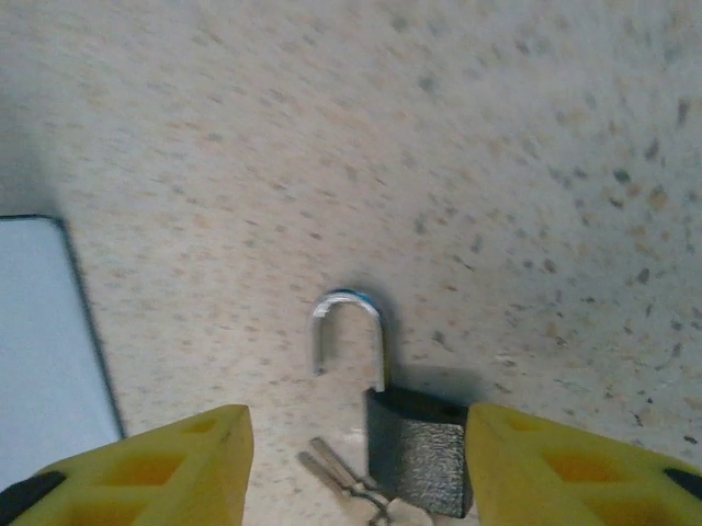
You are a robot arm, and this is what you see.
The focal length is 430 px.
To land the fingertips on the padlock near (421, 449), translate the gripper 1.8 centimetres to the right, 2.6 centimetres down and 1.6 centimetres forward.
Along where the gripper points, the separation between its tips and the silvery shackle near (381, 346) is 3.6 centimetres.
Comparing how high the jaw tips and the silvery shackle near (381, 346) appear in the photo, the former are lower.
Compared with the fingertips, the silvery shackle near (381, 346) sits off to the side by 0.7 centimetres to the right.
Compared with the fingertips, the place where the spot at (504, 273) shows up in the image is higher.
